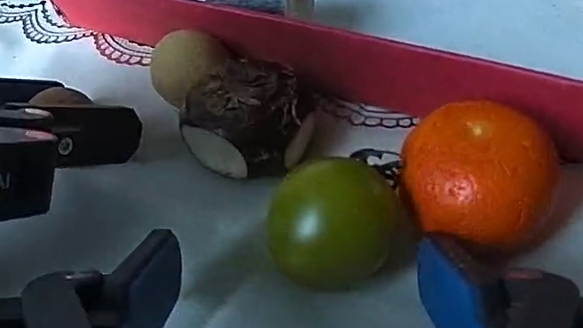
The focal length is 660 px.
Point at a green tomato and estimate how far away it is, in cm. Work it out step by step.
Location: (333, 224)
Edge pixels: (282, 273), (380, 175)
Size in pixels = √((380 - 282)² + (273 - 175)²) = 139 px
Actual size ≈ 3.4 cm
Distance from the camera = focal length × actual size / size in pixels = 660 × 3.4 / 139 = 16.1 cm
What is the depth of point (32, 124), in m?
0.17
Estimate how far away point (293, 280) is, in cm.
15.9
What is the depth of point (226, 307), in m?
0.16
